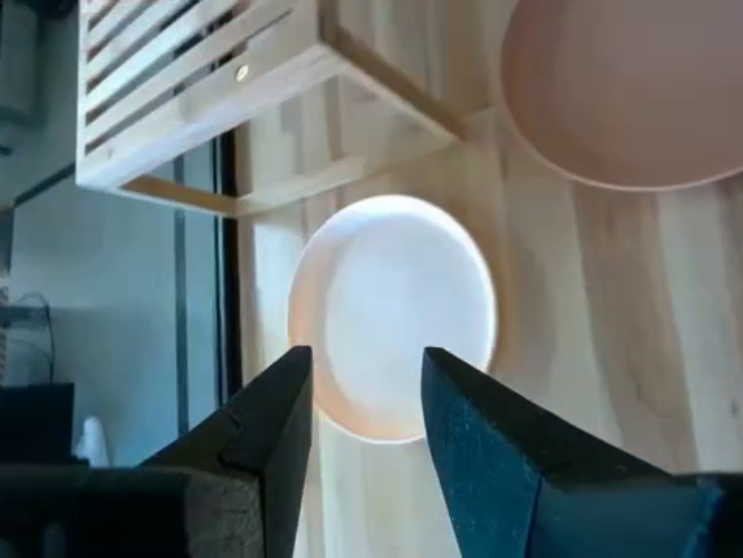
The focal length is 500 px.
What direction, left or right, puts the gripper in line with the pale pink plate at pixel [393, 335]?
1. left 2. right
2
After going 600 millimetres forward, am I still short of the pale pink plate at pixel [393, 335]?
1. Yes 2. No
2
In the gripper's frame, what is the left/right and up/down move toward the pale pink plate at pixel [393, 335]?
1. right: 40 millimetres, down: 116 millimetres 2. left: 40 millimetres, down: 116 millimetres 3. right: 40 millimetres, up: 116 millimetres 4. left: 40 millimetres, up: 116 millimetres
1
